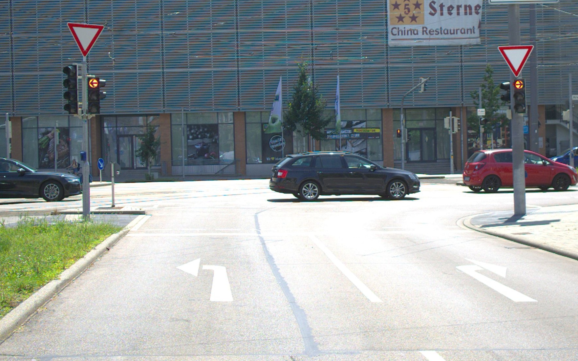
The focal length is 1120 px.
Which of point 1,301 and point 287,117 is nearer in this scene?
point 1,301

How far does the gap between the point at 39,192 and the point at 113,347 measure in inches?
1075

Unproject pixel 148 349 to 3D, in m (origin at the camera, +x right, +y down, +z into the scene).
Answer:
(-1.14, 1.35, 9.09)

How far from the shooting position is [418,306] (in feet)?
38.3

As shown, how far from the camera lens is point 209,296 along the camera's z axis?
12.5 metres

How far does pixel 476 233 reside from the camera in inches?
879

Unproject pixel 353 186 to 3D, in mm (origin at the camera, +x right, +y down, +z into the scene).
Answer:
(1926, 192, 33898)

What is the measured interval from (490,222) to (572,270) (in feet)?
32.6

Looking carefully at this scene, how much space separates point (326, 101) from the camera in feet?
239

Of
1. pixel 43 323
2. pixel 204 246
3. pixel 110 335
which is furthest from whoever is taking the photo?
pixel 204 246

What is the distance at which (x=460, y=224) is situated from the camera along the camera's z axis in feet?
80.7

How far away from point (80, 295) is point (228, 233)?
983 centimetres

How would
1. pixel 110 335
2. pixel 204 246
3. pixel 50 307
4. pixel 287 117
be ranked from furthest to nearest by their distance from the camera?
pixel 287 117
pixel 204 246
pixel 50 307
pixel 110 335

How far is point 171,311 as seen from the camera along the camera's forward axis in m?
11.1

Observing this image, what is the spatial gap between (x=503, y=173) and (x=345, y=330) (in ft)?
93.6

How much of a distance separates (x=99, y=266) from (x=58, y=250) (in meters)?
1.18

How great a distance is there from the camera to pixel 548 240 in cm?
1924

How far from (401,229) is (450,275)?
29.2 feet

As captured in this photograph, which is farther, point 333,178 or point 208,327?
point 333,178

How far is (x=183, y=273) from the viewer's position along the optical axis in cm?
1487

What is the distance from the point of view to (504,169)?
124 feet

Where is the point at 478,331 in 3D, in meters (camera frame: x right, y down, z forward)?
(1.70, 1.35, 10.07)
